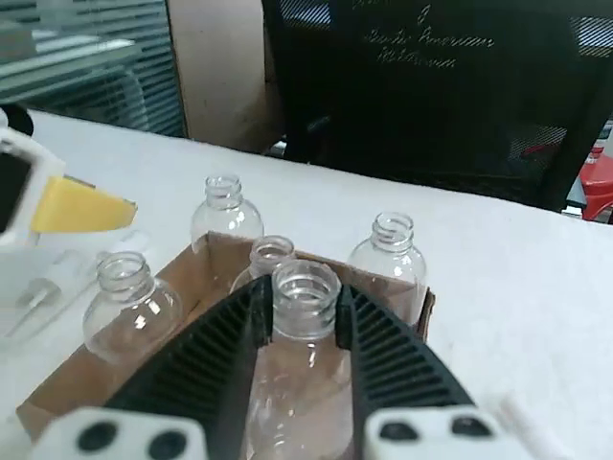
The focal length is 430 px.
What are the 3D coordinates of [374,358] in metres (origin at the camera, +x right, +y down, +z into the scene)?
(0.016, 0.030, 0.099)

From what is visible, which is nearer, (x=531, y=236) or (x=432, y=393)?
(x=432, y=393)

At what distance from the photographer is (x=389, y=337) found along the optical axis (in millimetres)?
105

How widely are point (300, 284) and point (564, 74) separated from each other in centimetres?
50.4

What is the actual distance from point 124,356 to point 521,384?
0.785 feet

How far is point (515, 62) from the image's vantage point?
509 mm

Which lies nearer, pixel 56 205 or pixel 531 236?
pixel 56 205

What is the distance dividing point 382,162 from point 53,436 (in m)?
0.594

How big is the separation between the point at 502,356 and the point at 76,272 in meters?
0.336

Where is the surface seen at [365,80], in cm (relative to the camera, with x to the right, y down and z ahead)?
(8.4, -19.1, 57.6)

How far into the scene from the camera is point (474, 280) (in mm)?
364

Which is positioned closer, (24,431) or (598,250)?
(24,431)

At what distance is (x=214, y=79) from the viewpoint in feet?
3.693

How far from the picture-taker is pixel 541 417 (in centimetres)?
25.9

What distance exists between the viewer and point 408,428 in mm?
75

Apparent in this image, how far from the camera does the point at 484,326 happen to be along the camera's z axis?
0.320m

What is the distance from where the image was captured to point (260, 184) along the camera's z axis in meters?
0.510
